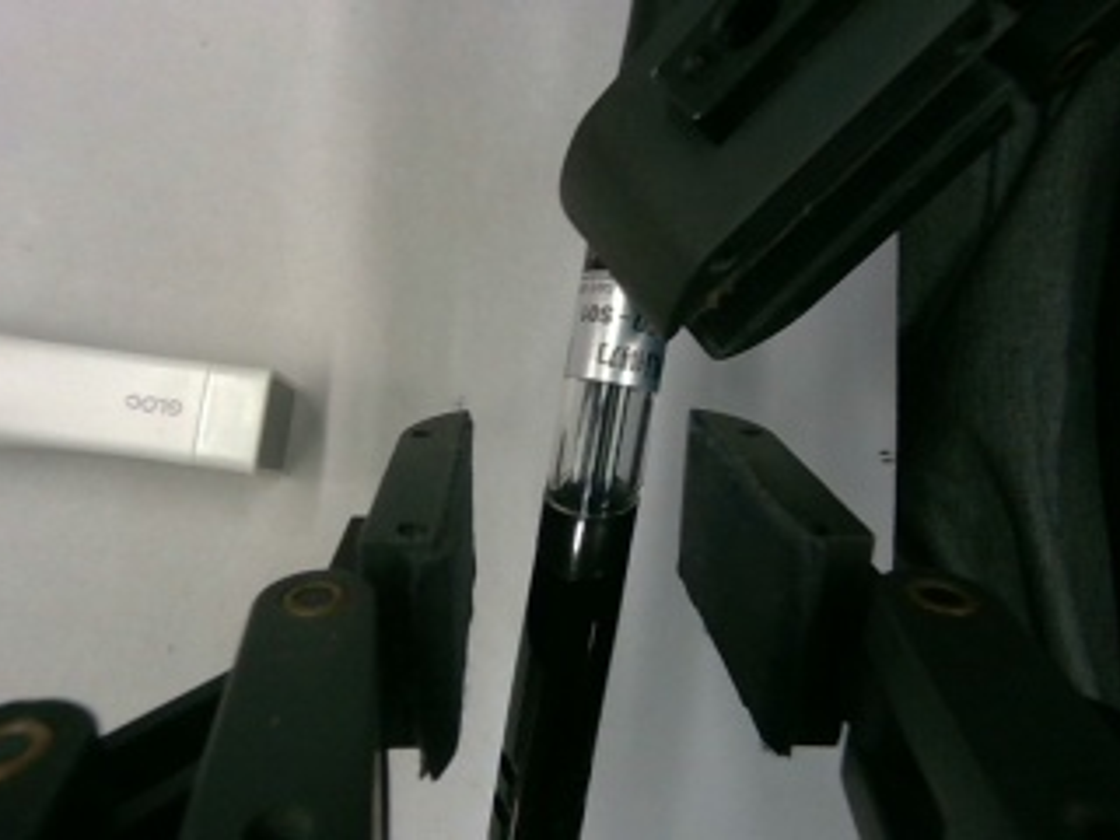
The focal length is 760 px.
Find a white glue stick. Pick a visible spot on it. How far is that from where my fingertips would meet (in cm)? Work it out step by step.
Where the fingertips would meet: pixel (582, 471), depth ≈ 11.4 cm
White glue stick: pixel (40, 386), depth ≈ 13.8 cm
Ahead = object depth − fingertip depth = 13.8 − 11.4 = 2.4 cm
Right of the fingertips ≈ -9.7 cm
Down from the fingertips ≈ -1.4 cm
Distance = √(ahead² + right² + down²) = √(2.4² + (-9.7)² + (-1.4)²) = 10.1 cm
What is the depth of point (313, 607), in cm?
6.8
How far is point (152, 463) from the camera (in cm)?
15.8
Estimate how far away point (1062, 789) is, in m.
0.048
